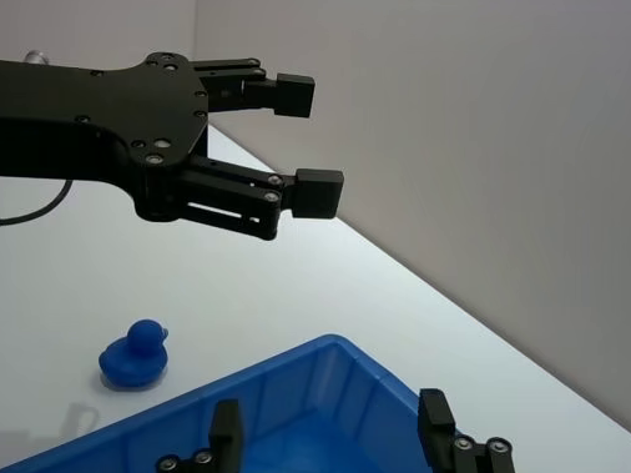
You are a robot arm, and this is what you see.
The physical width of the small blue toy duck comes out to 6 cm.
